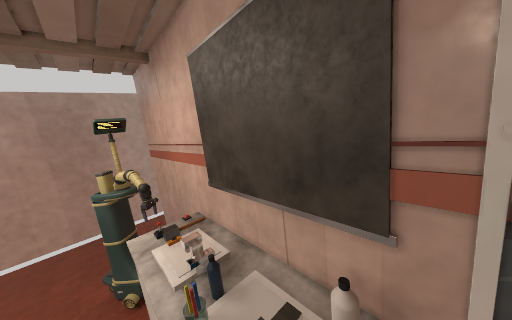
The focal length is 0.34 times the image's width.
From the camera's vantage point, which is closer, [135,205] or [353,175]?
[353,175]

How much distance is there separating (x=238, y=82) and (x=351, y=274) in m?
1.012

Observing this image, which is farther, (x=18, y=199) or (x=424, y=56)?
(x=18, y=199)

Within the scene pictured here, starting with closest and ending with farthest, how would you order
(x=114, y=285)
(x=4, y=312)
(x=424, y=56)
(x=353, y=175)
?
(x=424, y=56) → (x=353, y=175) → (x=114, y=285) → (x=4, y=312)

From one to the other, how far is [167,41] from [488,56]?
72.07 inches

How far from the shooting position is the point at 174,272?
103.8 cm

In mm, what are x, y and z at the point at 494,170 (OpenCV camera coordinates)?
(532, 23, 421)

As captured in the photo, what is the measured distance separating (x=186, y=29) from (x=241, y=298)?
161.7cm

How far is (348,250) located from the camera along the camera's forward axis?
74.4 centimetres

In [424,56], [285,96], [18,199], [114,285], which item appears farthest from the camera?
[18,199]

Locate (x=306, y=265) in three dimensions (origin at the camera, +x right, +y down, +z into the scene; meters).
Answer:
(0.249, 0.520, 0.930)

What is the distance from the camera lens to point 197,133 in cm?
150.0

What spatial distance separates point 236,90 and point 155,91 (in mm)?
1449

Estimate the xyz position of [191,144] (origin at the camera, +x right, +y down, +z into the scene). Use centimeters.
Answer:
(-54.9, -13.2, 160.5)

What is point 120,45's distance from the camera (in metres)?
1.722

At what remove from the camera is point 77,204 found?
3294 mm

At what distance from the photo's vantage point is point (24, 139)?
285.7 cm

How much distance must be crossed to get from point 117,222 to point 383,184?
2216mm

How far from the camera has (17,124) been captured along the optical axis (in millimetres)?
2804

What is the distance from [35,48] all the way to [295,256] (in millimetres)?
2374

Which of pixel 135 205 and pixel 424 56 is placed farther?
pixel 135 205

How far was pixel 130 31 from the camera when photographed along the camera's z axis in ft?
5.216

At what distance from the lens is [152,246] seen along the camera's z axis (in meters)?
1.362
